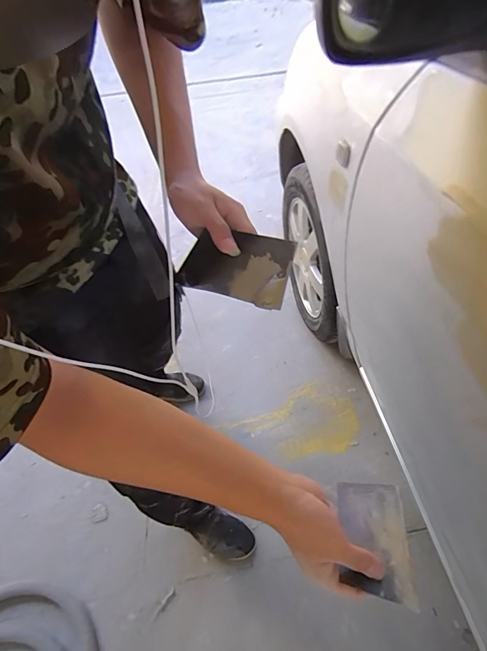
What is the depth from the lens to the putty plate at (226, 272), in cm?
38.7
